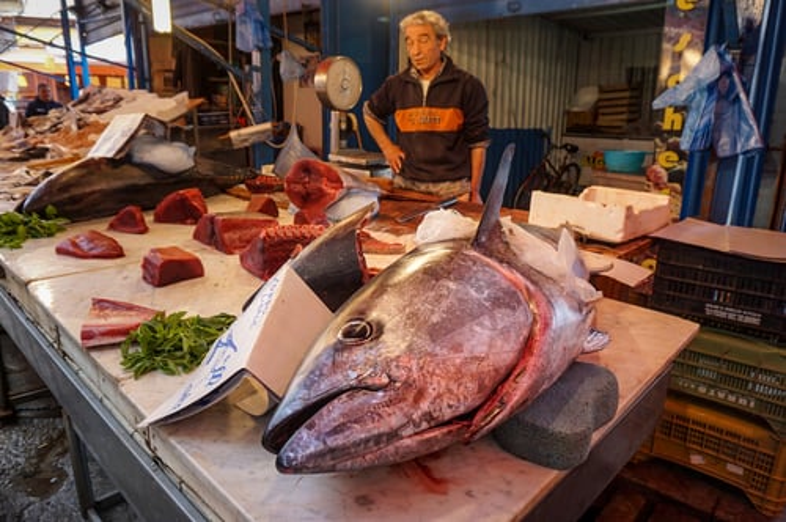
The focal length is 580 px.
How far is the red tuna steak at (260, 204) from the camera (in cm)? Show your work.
Edges: (246, 206), (279, 213)
Physical size ≈ 17.3 cm
Apparent size = √((279 - 246)² + (213 - 206)²) = 34 px
Depth = focal length · physical size / apparent size = 580 · 17.3 / 34 = 295.1 cm
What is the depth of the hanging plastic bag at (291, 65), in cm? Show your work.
Edges: (284, 49), (284, 82)
Physical size ≈ 29.8 cm
Apparent size = 82 - 49 = 33 px
Depth = focal length · physical size / apparent size = 580 · 29.8 / 33 = 523.8 cm
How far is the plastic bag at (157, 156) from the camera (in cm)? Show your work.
Edges: (129, 147), (194, 162)
Physical size ≈ 39.0 cm
Apparent size = √((194 - 129)² + (162 - 147)²) = 67 px
Depth = focal length · physical size / apparent size = 580 · 39.0 / 67 = 337.6 cm
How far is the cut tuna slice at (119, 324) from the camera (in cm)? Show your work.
Edges: (88, 312), (159, 312)
Physical size ≈ 20.0 cm
Apparent size = 159 - 88 = 71 px
Depth = focal length · physical size / apparent size = 580 · 20.0 / 71 = 163.4 cm
